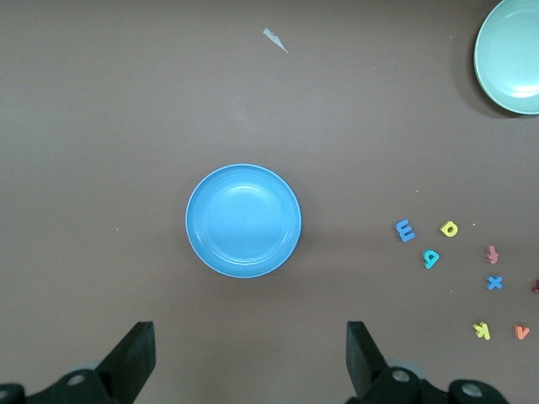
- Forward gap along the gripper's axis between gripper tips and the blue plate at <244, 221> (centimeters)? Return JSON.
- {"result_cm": 41.6}
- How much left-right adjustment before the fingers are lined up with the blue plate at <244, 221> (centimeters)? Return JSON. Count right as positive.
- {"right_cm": -3.9}
